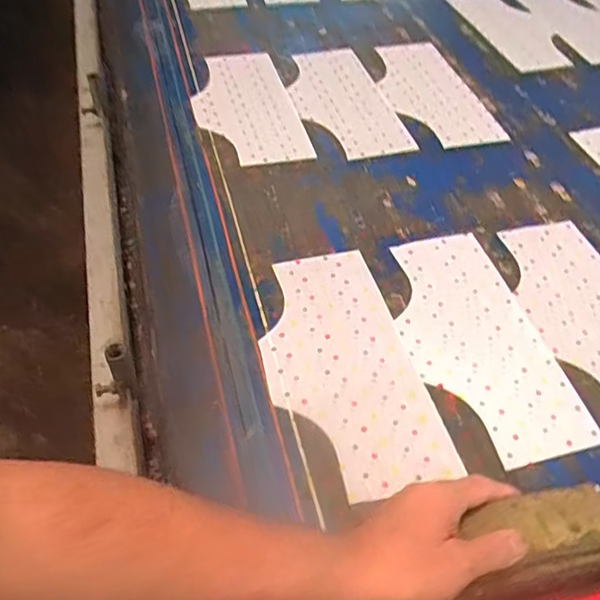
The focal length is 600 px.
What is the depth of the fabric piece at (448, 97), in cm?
101.4
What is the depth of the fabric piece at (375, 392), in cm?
63.9
